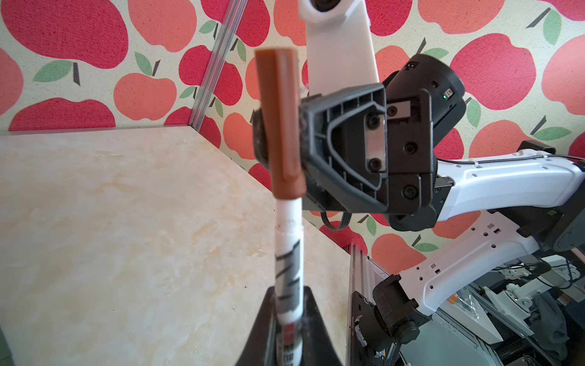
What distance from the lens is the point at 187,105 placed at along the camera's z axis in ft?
2.442

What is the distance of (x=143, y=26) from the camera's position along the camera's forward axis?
0.492 meters

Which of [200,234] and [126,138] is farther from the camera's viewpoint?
[126,138]

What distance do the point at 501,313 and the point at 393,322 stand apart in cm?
103.9

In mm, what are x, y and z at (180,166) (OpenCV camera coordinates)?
(-290, -31, 549)

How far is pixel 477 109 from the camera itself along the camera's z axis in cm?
53.3

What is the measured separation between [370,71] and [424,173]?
62 mm

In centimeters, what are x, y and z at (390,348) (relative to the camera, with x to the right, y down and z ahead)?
(20.2, 31.4, 40.4)

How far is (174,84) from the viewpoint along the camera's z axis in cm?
65.1

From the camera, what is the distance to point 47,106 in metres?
0.417

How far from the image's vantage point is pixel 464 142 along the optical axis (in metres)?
0.558

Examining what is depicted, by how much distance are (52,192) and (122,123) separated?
307mm

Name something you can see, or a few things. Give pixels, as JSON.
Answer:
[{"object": "white pen", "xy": [287, 247]}]

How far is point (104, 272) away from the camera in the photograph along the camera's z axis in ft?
0.932

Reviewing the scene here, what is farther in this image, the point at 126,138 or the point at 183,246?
the point at 126,138

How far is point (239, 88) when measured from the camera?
732 mm

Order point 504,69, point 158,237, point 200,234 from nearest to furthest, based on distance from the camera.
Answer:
1. point 158,237
2. point 200,234
3. point 504,69
